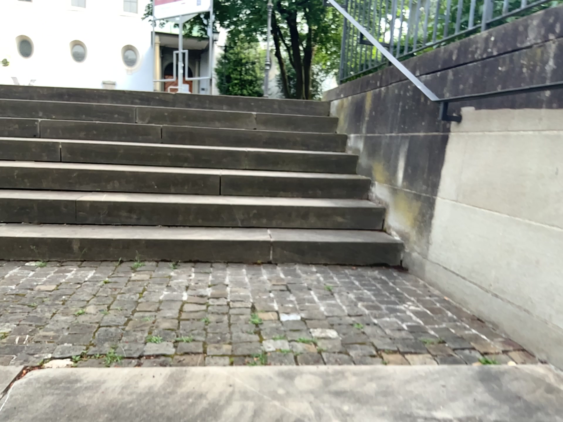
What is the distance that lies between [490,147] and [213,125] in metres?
2.63

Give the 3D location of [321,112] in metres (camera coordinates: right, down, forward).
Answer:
(0.42, -0.94, 4.51)

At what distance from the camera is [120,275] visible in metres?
2.36

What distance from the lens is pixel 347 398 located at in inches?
51.7

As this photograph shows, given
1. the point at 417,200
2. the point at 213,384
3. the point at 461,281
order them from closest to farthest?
the point at 213,384 < the point at 461,281 < the point at 417,200

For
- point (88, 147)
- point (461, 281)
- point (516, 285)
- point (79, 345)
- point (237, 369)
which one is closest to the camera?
point (237, 369)

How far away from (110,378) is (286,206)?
176 cm

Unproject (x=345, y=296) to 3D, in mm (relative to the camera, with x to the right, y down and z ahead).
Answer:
(319, 400, 2211)

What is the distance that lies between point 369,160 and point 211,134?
54.4 inches

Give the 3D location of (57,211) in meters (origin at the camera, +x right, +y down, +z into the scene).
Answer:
(-1.28, 0.00, 2.76)

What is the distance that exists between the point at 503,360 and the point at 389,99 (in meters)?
1.94

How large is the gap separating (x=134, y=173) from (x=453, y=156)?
2.03 metres

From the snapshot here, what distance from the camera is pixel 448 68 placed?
238 cm

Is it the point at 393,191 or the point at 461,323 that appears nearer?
the point at 461,323

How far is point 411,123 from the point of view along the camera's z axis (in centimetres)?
274

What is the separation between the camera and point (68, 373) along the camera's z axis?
1.37 m

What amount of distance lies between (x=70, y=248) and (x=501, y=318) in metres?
2.06

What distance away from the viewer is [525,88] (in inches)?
70.0

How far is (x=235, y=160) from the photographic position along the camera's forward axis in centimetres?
354

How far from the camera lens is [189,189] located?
3.07 meters

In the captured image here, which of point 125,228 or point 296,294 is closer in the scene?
point 296,294

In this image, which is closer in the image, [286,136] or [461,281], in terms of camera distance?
[461,281]

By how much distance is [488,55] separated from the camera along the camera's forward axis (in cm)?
206
